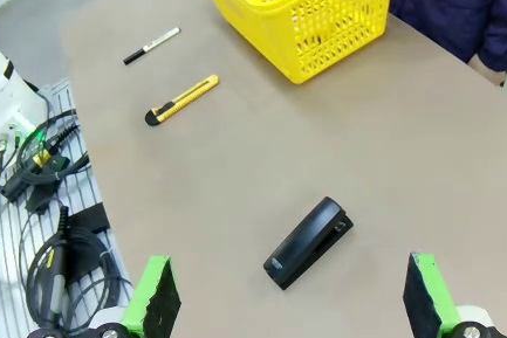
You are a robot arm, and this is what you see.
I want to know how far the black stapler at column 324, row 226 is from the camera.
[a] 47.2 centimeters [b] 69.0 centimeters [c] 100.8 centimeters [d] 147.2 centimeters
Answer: [a]
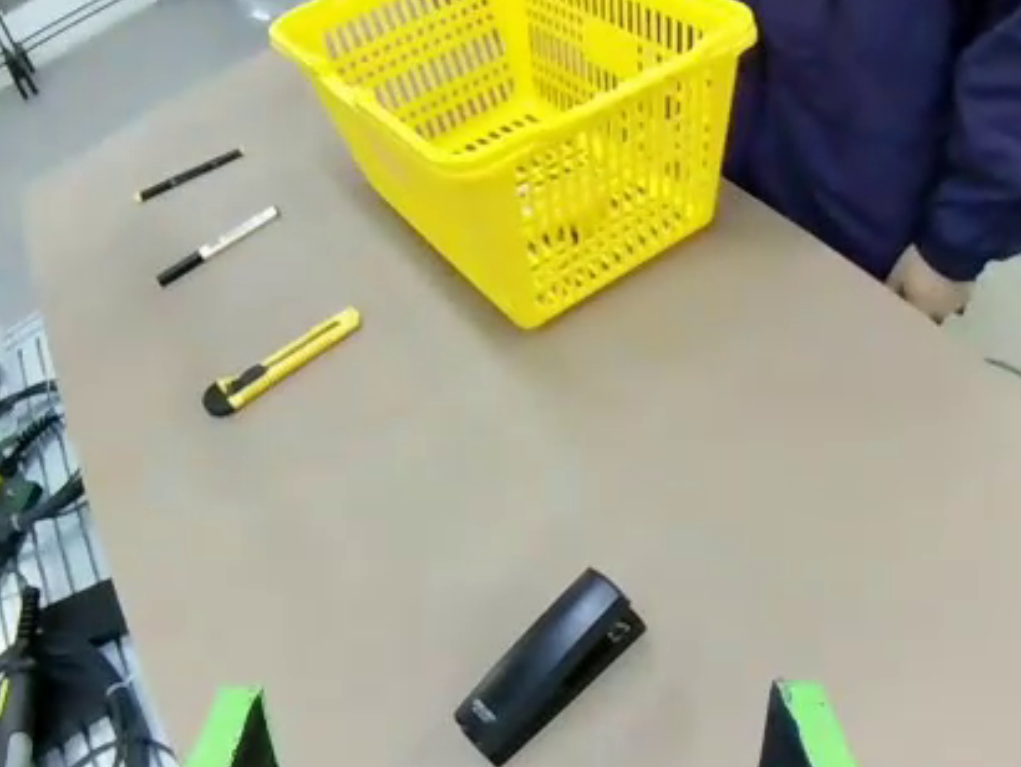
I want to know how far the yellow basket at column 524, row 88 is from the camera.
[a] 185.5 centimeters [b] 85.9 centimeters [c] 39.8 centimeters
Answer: [b]
